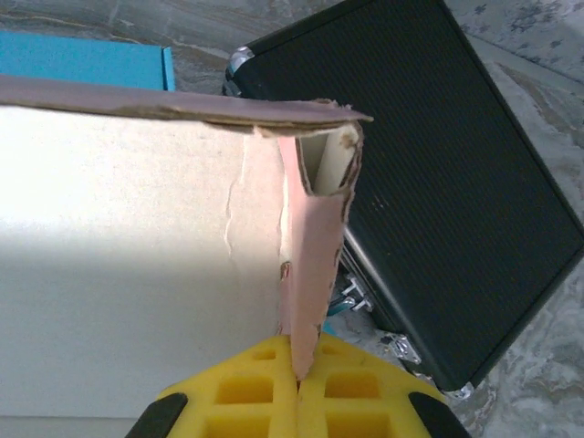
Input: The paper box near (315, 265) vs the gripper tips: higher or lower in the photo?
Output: higher
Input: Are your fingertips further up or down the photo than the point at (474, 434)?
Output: up
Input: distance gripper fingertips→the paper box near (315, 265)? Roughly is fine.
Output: 4 centimeters
